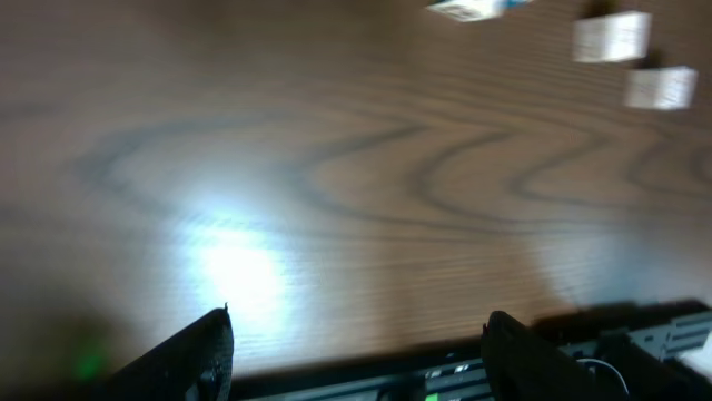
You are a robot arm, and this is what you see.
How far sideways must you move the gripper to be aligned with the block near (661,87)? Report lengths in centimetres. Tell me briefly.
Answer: Should be 24 centimeters right.
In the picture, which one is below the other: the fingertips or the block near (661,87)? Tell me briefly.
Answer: In the picture, the fingertips are below the block near (661,87).
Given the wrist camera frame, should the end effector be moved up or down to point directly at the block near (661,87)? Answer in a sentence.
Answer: Move the hand up.
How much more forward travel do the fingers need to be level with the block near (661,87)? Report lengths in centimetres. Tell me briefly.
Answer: Roughly 23 centimeters ahead of the tips.
